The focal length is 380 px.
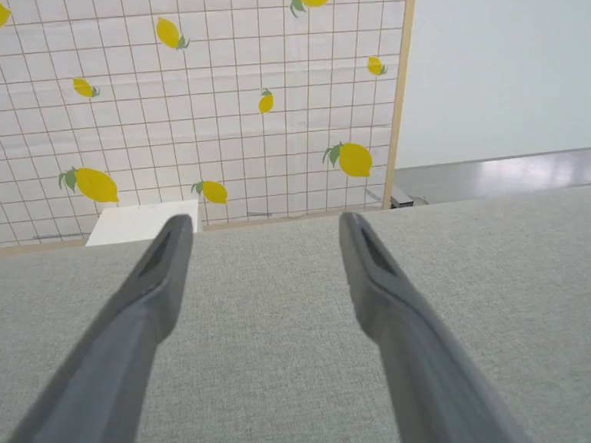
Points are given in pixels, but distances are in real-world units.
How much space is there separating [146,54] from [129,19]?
65mm

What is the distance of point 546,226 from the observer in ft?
1.172

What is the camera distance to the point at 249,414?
193mm

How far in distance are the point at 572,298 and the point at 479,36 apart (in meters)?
0.940

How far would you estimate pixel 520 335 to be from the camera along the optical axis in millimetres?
242

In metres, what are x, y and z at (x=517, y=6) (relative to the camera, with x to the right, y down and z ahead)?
(0.564, -0.549, 0.969)

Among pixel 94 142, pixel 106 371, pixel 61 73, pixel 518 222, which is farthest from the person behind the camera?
pixel 94 142

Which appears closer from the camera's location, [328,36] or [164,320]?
[164,320]

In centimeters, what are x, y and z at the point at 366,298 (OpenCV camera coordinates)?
(1.6, 1.7, 8.8)

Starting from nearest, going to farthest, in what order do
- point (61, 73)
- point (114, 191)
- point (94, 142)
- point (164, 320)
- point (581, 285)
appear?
point (164, 320)
point (581, 285)
point (61, 73)
point (94, 142)
point (114, 191)

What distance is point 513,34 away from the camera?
3.305 ft

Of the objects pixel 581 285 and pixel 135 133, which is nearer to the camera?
pixel 581 285

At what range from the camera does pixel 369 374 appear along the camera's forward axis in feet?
0.707

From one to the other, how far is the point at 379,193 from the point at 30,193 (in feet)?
2.646

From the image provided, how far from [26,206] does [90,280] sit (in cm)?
64.7

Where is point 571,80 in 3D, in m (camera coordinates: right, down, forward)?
(0.792, -0.407, 1.125)

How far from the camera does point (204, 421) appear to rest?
18.9 cm

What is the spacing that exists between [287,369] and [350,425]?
0.044 meters

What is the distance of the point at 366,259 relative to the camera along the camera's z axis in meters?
0.094

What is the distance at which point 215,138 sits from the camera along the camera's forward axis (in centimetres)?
78.1

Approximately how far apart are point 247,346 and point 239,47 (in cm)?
63.0

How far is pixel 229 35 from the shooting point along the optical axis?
68.2 centimetres

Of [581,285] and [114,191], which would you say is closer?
[581,285]
